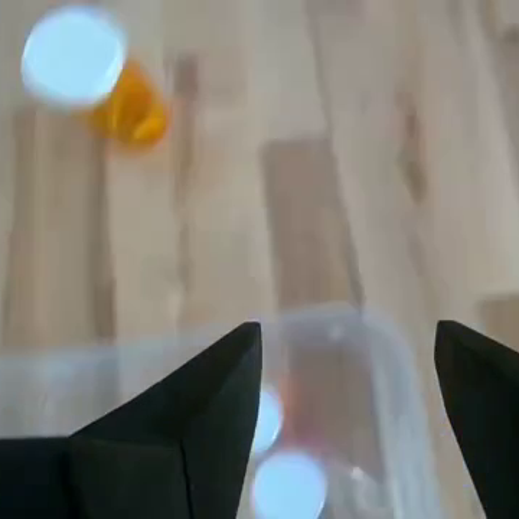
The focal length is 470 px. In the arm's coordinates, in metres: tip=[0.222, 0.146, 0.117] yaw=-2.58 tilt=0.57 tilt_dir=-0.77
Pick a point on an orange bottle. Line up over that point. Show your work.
Orange bottle: at (95, 75)
Spot straight below the gripper: (369, 346)
Offset right in the picture ≈ -0.112 m
Offset up in the picture ≈ 0.111 m
Picture right, in the arm's axes = (cos(yaw), sin(yaw)) = (cos(-2.58), sin(-2.58)) = (-0.846, -0.533)
Picture up, in the arm's axes = (-sin(yaw), cos(yaw)) = (0.533, -0.846)
Move = offset right × picture right + offset up × picture up = -0.112 × (-0.846, -0.533) + 0.111 × (0.533, -0.846) = (0.154, -0.034) m
Goal = tip + move = (0.222, 0.146) + (0.154, -0.034) = (0.376, 0.112) m
Length of the move = √(0.154² + (-0.034)²) = 0.158 m
Lined up before moving (within 0.02 m)? 0.158 ≥ 0.02, so no
